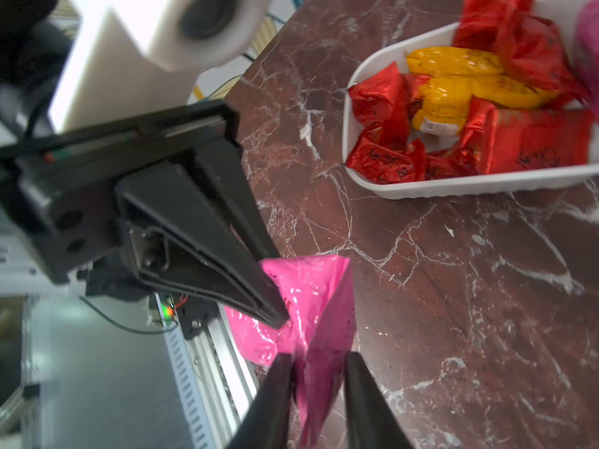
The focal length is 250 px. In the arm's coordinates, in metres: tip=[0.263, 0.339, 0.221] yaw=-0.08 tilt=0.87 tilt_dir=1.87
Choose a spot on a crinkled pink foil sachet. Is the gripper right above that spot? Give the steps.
Crinkled pink foil sachet: pixel (314, 287)
Going straight down, the gripper lands at: (318, 365)
Offset right in the image ≈ 0.002 m
Offset up in the image ≈ 0.026 m
Image right, in the arm's axes = (cos(yaw), sin(yaw)) = (cos(-0.08), sin(-0.08)) = (0.997, -0.080)
Image up, in the arm's axes = (-sin(yaw), cos(yaw)) = (0.080, 0.997)
Move = offset right × image right + offset up × image up = 0.002 × (0.997, -0.080) + 0.026 × (0.080, 0.997) = (0.004, 0.026) m
New position = tip + move = (0.263, 0.339) + (0.004, 0.026) = (0.267, 0.365) m
Distance to move = √(0.004² + 0.026²) = 0.026 m
Lined up (within 0.02 m)? 0.026 ≥ 0.02, so no
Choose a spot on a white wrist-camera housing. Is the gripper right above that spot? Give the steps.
White wrist-camera housing: pixel (166, 38)
Going straight down, the gripper lands at: (318, 365)
Offset right in the image ≈ -0.015 m
Offset up in the image ≈ 0.082 m
Image right, in the arm's axes = (cos(yaw), sin(yaw)) = (cos(-0.08), sin(-0.08)) = (0.997, -0.080)
Image up, in the arm's axes = (-sin(yaw), cos(yaw)) = (0.080, 0.997)
Move = offset right × image right + offset up × image up = -0.015 × (0.997, -0.080) + 0.082 × (0.080, 0.997) = (-0.008, 0.083) m
New position = tip + move = (0.263, 0.339) + (-0.008, 0.083) = (0.255, 0.422) m
Distance to move = √((-0.008)² + 0.083²) = 0.083 m
Lined up (within 0.02 m)? 0.083 ≥ 0.02, so no
